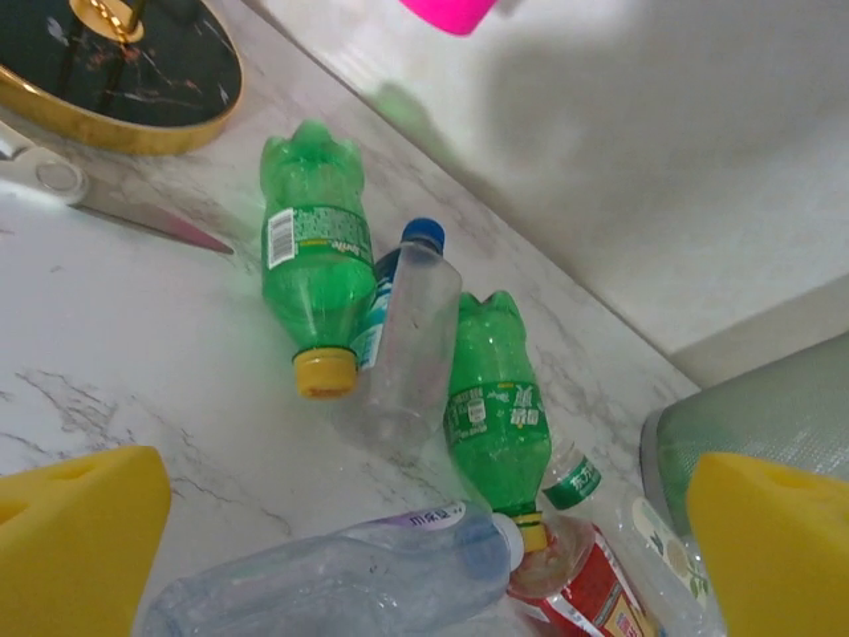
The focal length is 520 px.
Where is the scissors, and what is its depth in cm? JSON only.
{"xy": [33, 169], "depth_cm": 23.2}
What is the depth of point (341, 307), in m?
0.269
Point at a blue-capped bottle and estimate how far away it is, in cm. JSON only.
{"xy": [407, 332], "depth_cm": 28.4}
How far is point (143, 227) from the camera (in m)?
0.263
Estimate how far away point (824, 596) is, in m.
0.065
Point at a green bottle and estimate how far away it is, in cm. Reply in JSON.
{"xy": [316, 244], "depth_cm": 26.0}
